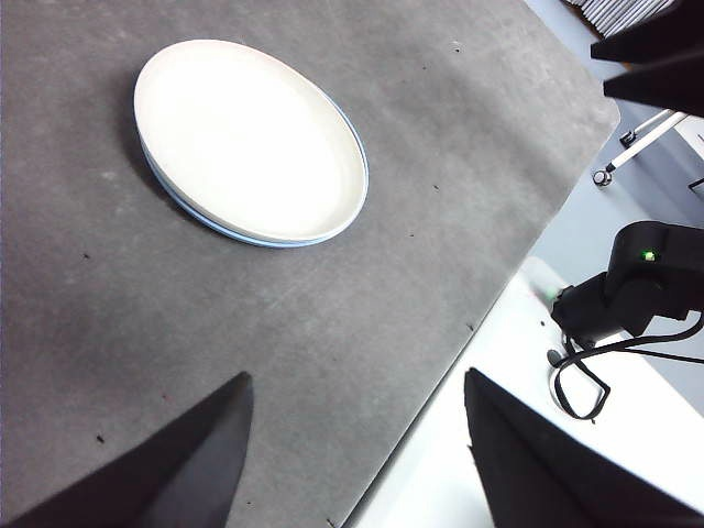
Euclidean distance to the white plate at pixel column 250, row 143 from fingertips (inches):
14.5
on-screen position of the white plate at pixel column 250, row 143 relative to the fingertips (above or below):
above
